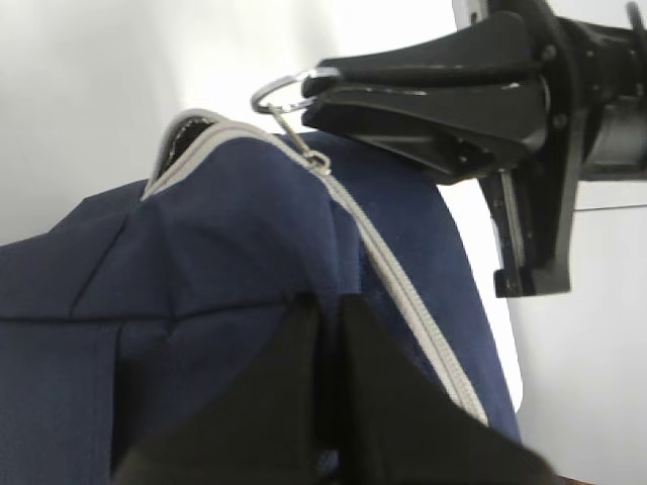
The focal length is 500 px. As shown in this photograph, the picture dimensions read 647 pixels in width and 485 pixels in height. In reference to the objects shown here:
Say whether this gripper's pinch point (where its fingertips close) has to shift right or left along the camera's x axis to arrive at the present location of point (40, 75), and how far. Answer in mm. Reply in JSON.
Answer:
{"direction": "left", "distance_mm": 166}

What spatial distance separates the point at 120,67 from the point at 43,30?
46 mm

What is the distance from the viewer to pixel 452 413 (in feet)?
0.232

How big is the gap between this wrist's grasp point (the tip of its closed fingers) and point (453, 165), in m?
0.095

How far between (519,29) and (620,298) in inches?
23.35

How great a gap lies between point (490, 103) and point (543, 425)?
0.743 metres

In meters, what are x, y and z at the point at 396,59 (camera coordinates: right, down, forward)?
(0.024, -0.055, 0.166)

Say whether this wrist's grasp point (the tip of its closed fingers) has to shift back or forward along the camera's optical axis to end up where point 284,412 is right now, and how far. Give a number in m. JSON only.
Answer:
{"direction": "back", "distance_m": 0.052}

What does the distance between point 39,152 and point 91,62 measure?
0.067 meters

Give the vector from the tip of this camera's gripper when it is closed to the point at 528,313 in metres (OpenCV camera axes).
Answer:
(0.296, 0.096, 0.607)

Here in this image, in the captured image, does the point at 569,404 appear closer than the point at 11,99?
No

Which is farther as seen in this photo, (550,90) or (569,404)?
(569,404)

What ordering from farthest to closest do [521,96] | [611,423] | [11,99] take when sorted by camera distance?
[611,423]
[11,99]
[521,96]

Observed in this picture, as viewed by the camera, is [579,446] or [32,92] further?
[579,446]

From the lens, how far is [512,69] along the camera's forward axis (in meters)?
0.172

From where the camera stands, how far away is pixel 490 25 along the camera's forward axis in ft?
0.586

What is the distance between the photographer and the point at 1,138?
273mm

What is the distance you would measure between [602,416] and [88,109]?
0.752 metres

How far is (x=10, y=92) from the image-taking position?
0.913 feet

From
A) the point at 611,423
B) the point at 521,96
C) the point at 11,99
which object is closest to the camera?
the point at 521,96

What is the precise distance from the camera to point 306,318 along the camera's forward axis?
102mm

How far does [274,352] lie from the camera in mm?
88

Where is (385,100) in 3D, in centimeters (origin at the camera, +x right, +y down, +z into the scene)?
(2.0, -4.1, 16.2)

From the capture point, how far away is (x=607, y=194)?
0.631 metres

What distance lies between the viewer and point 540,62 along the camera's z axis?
176 millimetres

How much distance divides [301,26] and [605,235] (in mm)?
468

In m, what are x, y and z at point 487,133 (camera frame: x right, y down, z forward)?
(0.054, -0.031, 0.166)
